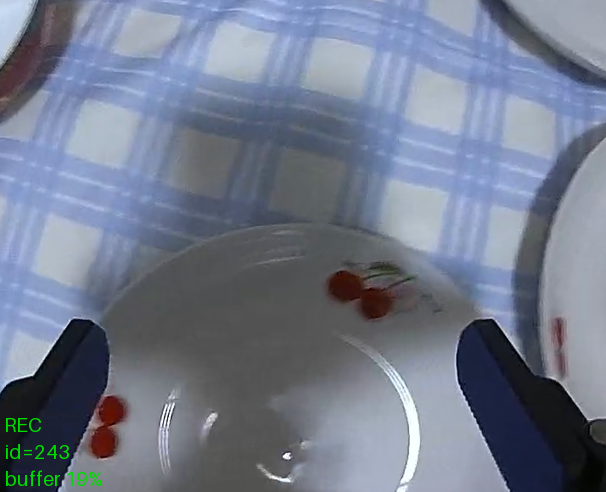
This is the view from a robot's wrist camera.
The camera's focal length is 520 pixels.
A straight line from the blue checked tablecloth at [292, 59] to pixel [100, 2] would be 11 cm long.
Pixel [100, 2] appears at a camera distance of 24 cm.
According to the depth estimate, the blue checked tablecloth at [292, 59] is 24 cm from the camera.
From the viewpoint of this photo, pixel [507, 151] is 24 cm away.
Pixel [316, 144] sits 23 cm from the camera.
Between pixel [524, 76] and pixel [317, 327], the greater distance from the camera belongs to pixel [524, 76].
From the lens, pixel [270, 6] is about 25 cm away.
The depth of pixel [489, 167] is 23 cm.
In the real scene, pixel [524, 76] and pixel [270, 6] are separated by 14 cm, point to point.
